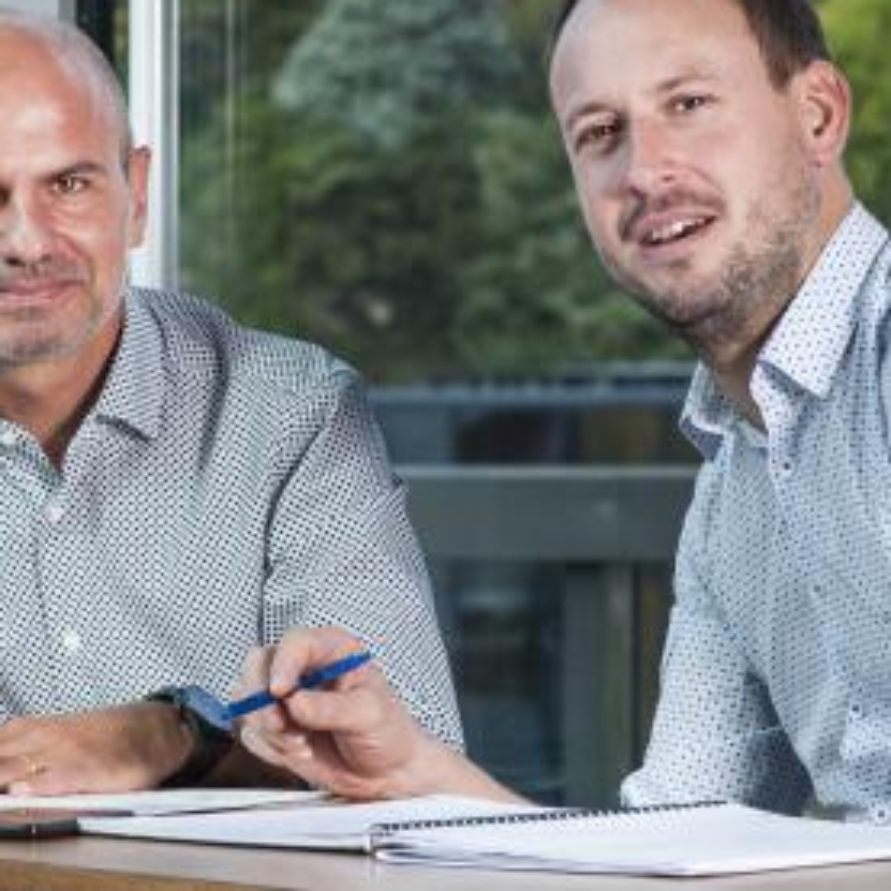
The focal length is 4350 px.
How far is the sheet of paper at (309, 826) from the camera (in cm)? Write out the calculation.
Endpoints: (82, 829), (542, 809)
Actual size ~ 23.1 cm
Apparent size = sqrt((542 - 82)**2 + (829 - 809)**2) = 460 px
Distance from the camera = focal length * actual size / apparent size = 4350 * 23.1 / 460 = 218.4 cm
